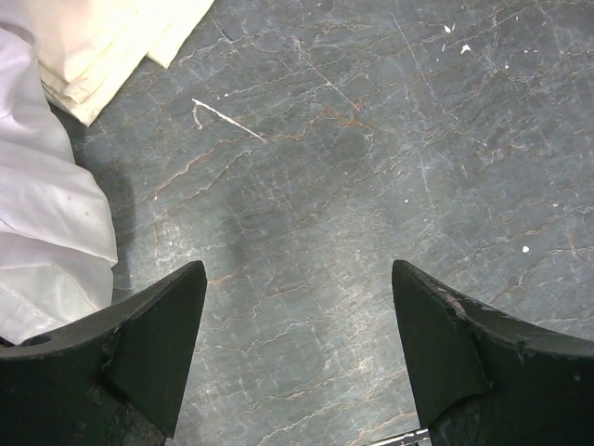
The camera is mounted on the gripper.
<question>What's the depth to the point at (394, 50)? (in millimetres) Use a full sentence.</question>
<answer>The z-distance from the camera to the point at (394, 50) is 326 millimetres.</answer>
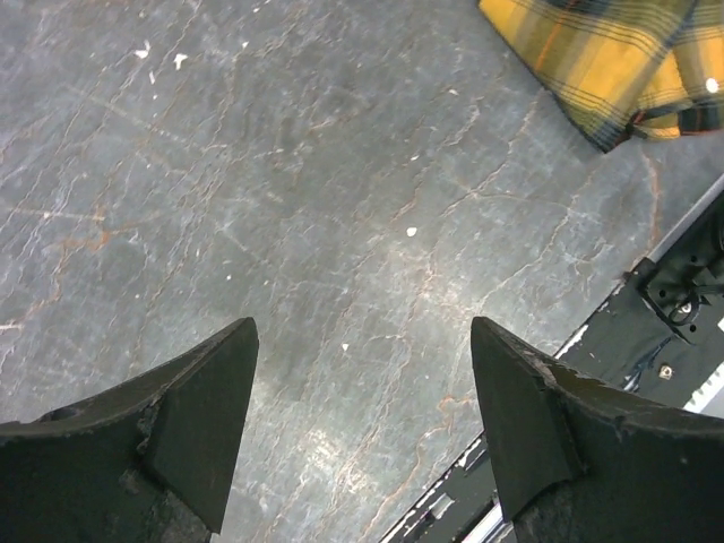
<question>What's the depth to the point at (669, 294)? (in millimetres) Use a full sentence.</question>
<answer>The z-distance from the camera to the point at (669, 294) is 351 millimetres.</answer>
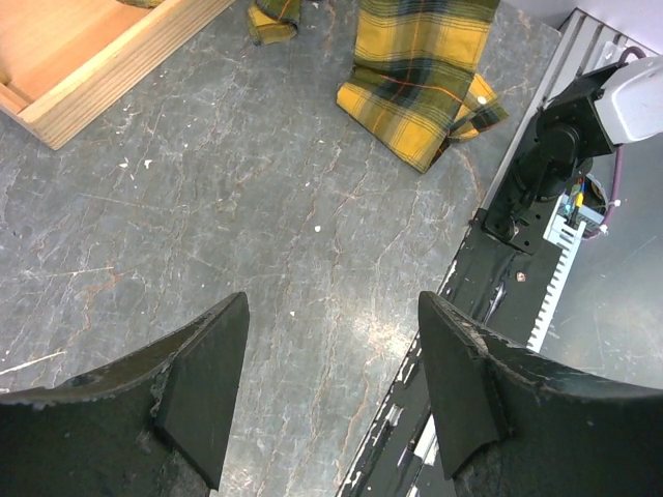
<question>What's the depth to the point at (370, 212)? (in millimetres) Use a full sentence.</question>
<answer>The z-distance from the camera to the point at (370, 212) is 465 millimetres.</answer>
